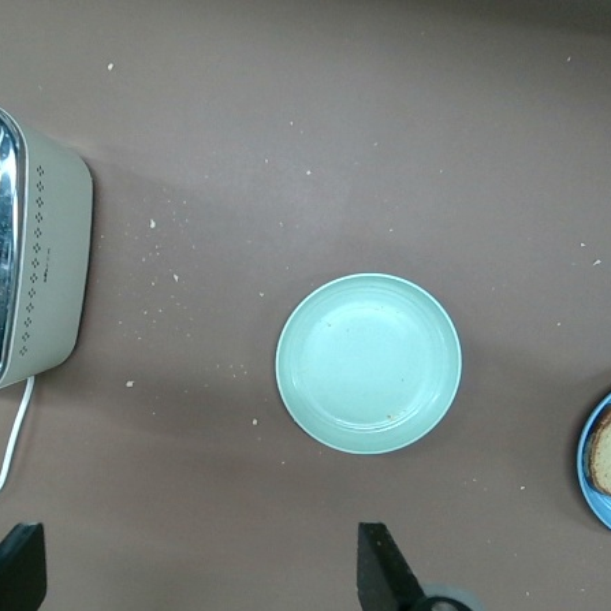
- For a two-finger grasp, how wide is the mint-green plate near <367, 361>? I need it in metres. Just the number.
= 0.198
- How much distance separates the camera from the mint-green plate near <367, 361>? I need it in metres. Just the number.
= 0.586
